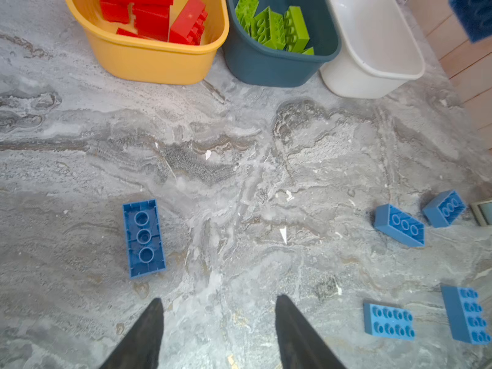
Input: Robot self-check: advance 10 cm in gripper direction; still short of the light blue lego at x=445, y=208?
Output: Yes.
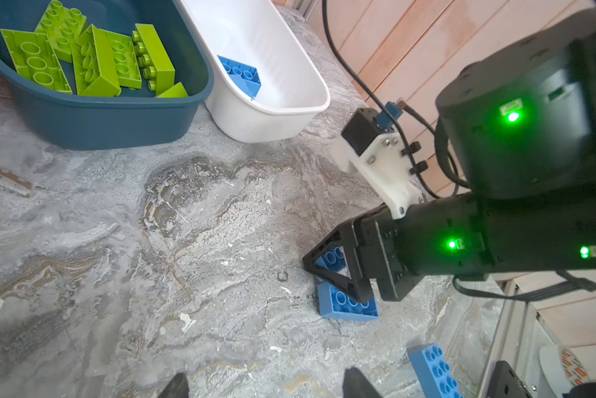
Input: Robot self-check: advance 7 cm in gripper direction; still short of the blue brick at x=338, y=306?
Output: Yes.
